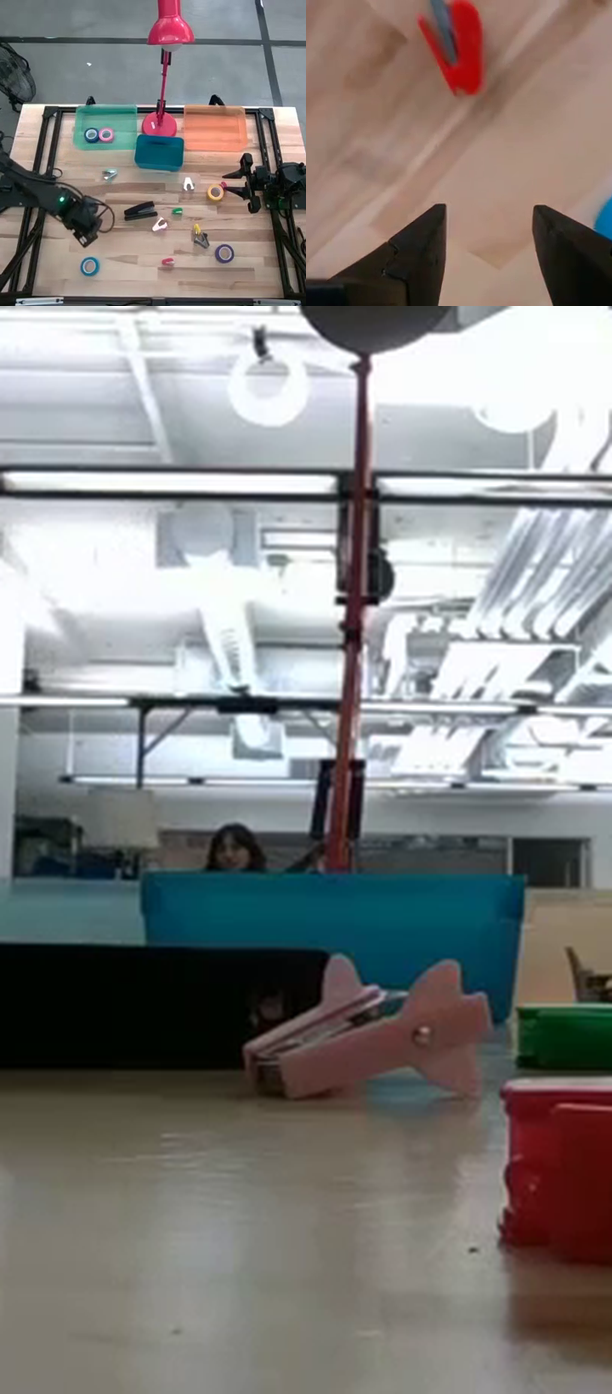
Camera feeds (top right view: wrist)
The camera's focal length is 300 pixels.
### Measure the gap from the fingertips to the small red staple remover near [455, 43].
7.7 centimetres.

